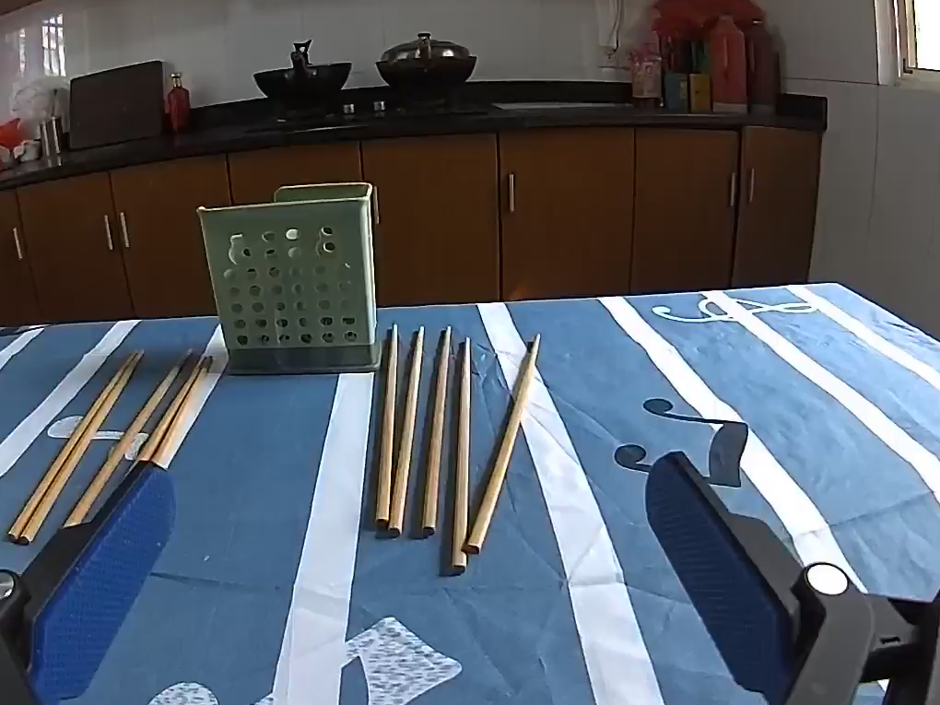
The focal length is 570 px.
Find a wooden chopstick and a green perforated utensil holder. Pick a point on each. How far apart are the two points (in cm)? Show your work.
Wooden chopstick: at (528, 368), depth ≈ 44.0 cm
Green perforated utensil holder: at (287, 264), depth ≈ 42.4 cm
Offset in the image plane ≈ 20.3 cm
Depth offset = 44.0 - 42.4 = 1.6 cm
Total distance = √(offset in the image plane² + depth offset²) = √(20.3² + 1.6²) = 20.4 cm
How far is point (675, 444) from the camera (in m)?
0.333
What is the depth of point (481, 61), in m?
1.961
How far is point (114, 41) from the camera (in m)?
1.855
